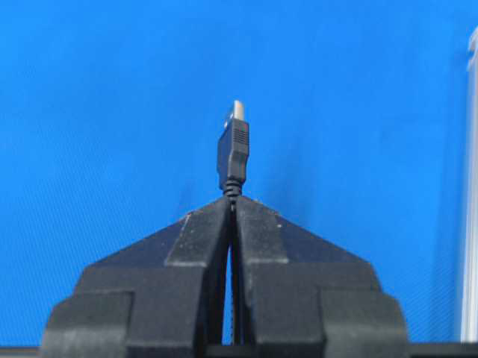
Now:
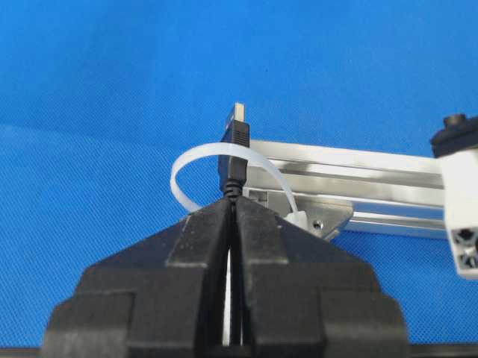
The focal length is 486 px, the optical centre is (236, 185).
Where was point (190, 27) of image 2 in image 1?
out of view
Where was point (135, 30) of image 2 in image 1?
out of view
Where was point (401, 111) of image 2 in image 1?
out of view
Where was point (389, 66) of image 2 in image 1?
out of view
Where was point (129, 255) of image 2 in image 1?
on the gripper
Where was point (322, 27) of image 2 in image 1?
out of view
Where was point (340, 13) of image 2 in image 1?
out of view
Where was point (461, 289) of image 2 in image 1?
out of view
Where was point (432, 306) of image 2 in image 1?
out of view
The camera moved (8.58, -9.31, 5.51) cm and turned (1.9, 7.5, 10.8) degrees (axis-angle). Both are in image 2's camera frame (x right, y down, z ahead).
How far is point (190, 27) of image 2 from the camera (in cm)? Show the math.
Same point in image 1: out of view, so can't triangulate
Depth by eye ≈ 32.2 cm
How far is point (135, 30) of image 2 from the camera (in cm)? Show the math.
Same point in image 1: out of view, so can't triangulate
Depth by eye ≈ 31.6 cm
